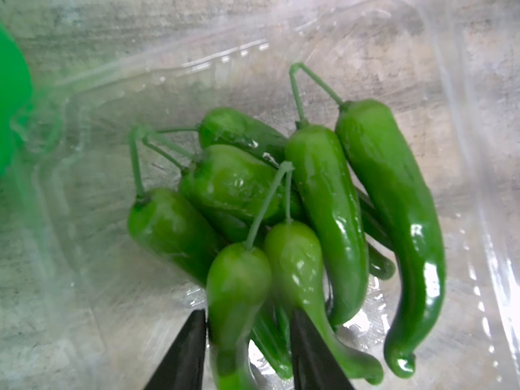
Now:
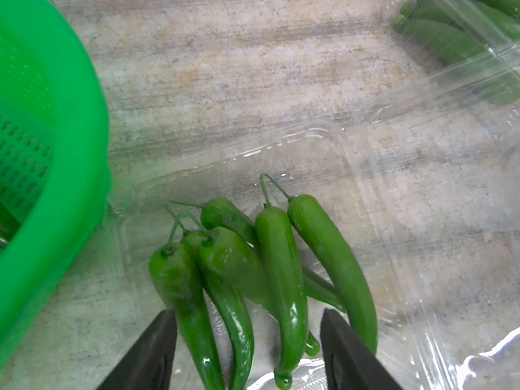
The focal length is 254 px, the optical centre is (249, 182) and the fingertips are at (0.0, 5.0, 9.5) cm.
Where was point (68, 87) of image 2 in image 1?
out of view
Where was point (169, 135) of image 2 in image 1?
[126, 21]
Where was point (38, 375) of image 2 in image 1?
out of view
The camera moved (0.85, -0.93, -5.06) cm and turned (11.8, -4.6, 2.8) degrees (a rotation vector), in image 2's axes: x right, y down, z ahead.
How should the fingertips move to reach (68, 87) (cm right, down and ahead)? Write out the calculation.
In image 1: out of view, so can't triangulate
Depth by eye ≈ 8.5 cm
Right of the camera ≈ -6.1 cm
Down from the camera ≈ -3.0 cm
Offset = (right, down, depth) - fingertips = (-6.1, -3.0, 8.5) - (0.0, 5.0, 9.5) = (-6.1, -8.0, -1.0) cm
Between the fingers? no
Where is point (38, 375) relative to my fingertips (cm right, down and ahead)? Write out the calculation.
In image 1: out of view, so can't triangulate
Depth by eye ≈ 15.3 cm
Right of the camera ≈ -12.8 cm
Down from the camera ≈ 10.9 cm
Offset = (right, down, depth) - fingertips = (-12.8, 10.9, 15.3) - (0.0, 5.0, 9.5) = (-12.8, 5.9, 5.8) cm
Between the fingers? no
